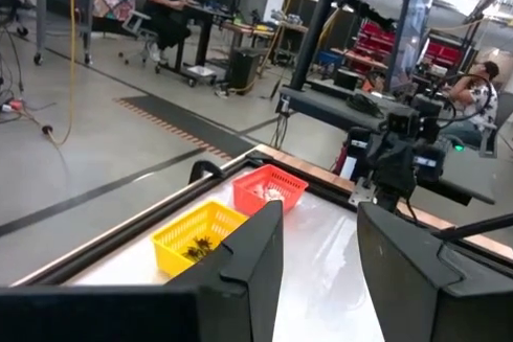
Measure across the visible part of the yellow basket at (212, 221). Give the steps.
Real span ≈ 15.2 cm
Edges: (156, 260), (231, 210)
Span in the image = √((231 - 156)² + (260 - 210)²) = 90 px
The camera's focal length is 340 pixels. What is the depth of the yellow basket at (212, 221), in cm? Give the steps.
Distance = focal length · real span / span in the image = 340 · 15.2 / 90 = 57.4 cm
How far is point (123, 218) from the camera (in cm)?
187.8
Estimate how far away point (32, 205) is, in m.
1.796
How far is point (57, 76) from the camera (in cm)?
353.6
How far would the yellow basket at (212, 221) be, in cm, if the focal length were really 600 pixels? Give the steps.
Distance = focal length · real span / span in the image = 600 · 15.2 / 90 = 101.3 cm
